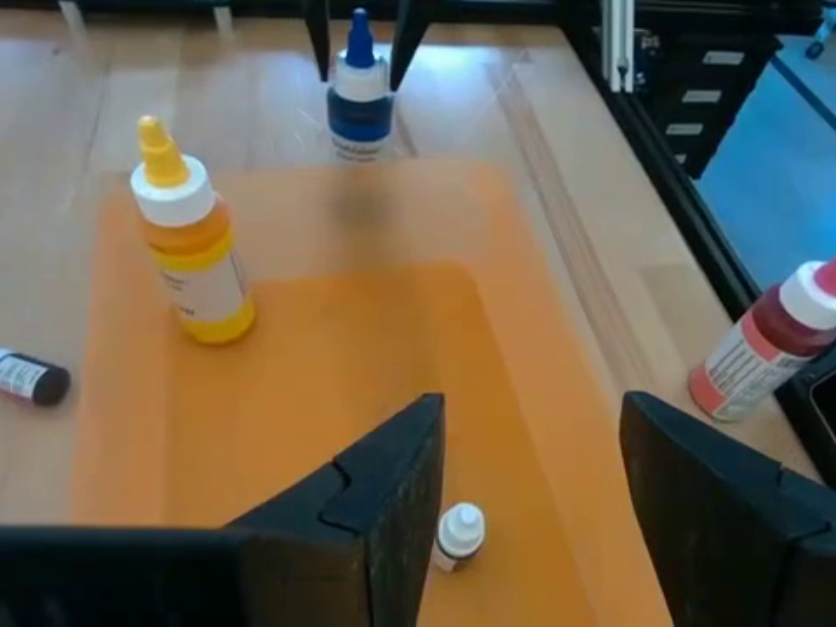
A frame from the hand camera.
To reach the blue-capped bottle seen at 357,108, the red-capped bottle seen at 775,340 would have to move horizontally in the image, toward the left.
Compared with the tiny white-capped bottle seen at 458,532, the red-capped bottle seen at 775,340 sits to the right in the photo.
The correct sideways move for the gripper to line up with the yellow bottle seen at 190,244 is to the left.
the on-screen vertical direction for getting the red-capped bottle seen at 775,340 to the yellow bottle seen at 190,244 is up
In image terms, the vertical direction the yellow bottle seen at 190,244 must move to reach the blue-capped bottle seen at 357,108 is up.
The answer for where the tiny white-capped bottle seen at 458,532 is vertically in the image relative to the yellow bottle seen at 190,244 is down.
